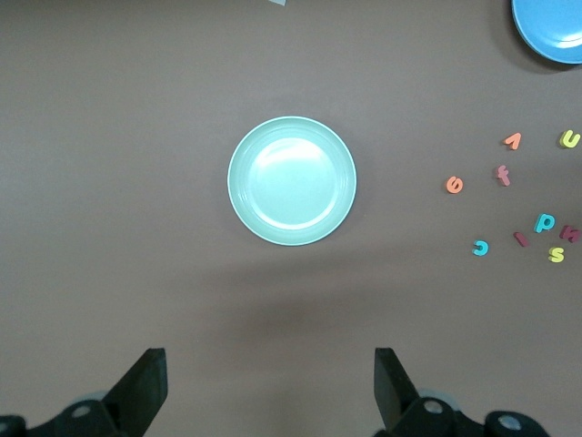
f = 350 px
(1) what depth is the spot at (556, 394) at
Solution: 60.4 centimetres
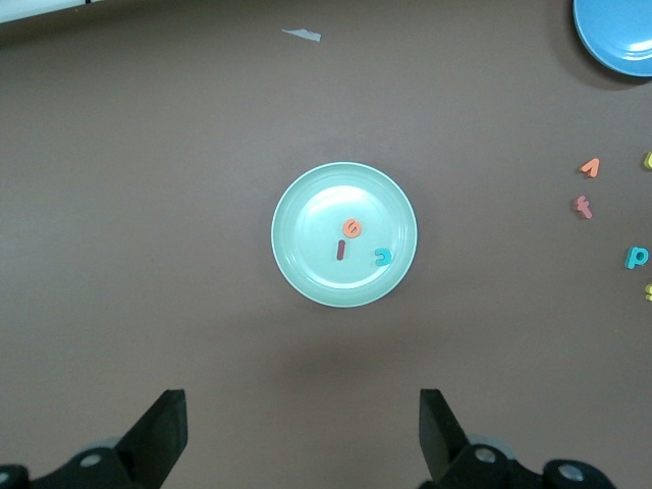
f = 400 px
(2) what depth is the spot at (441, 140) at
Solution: 54.7 centimetres
